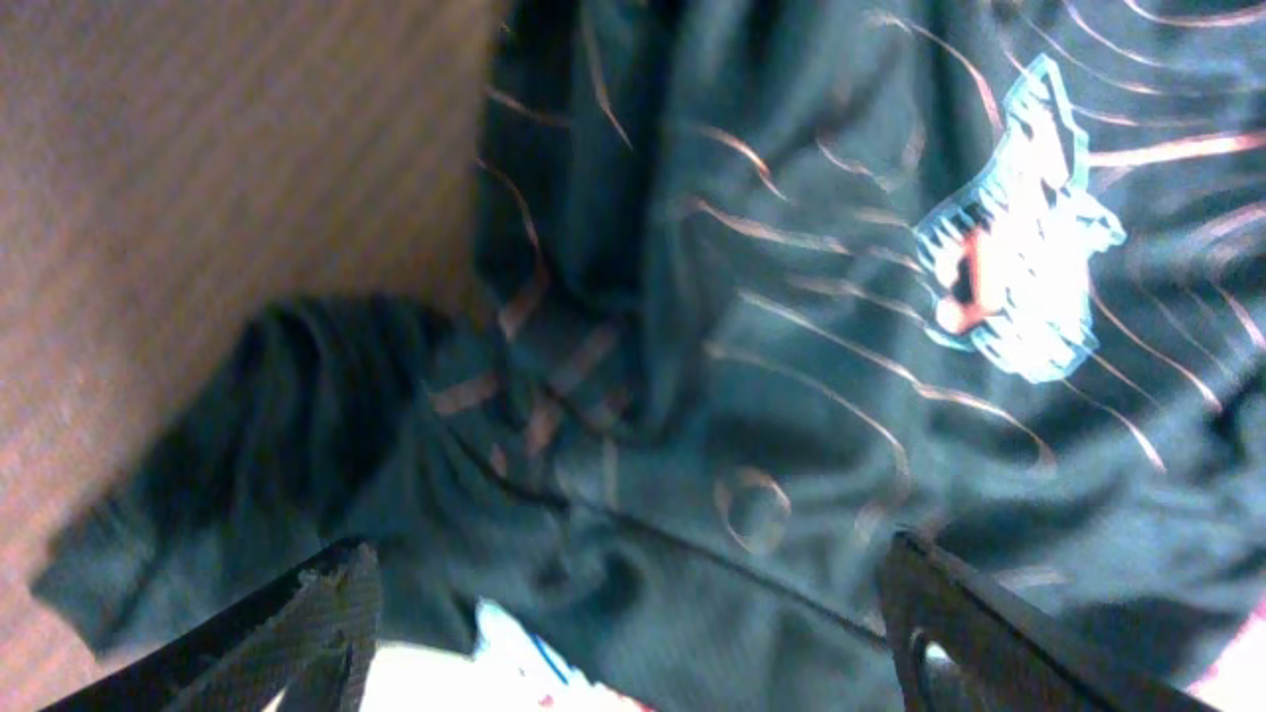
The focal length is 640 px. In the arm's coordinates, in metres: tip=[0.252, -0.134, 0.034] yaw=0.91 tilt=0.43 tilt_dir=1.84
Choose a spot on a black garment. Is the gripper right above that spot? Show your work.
Black garment: at (643, 463)
Where the gripper would land: (575, 502)
Gap right in the image ≈ 0.014 m
Gap up in the image ≈ 0.007 m
Image right, in the arm's axes = (cos(yaw), sin(yaw)) = (cos(0.91), sin(0.91)) = (0.614, 0.790)
Image up, in the arm's axes = (-sin(yaw), cos(yaw)) = (-0.790, 0.614)
Move = gap right × image right + gap up × image up = 0.014 × (0.614, 0.790) + 0.007 × (-0.790, 0.614) = (0.003, 0.015) m
New position = tip + move = (0.252, -0.134) + (0.003, 0.015) = (0.255, -0.119) m
Length of the move = √(0.003² + 0.015²) = 0.015 m
Lined up (within 0.02 m)? 0.015 < 0.02, so yes
